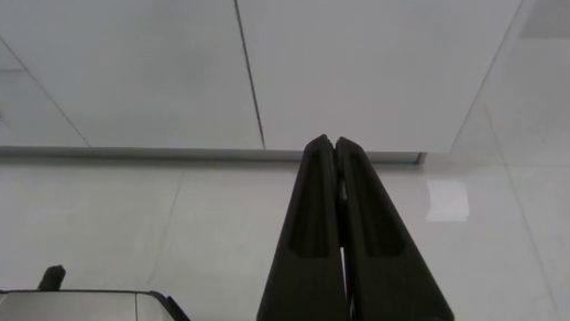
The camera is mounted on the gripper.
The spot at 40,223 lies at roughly 0.843 meters from the camera.
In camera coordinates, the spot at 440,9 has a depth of 0.493 meters.
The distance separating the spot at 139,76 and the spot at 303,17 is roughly 0.312 meters.
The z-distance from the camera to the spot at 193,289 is 0.715 meters.
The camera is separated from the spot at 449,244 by 0.720 meters.
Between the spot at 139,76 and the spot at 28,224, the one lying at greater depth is the spot at 28,224.
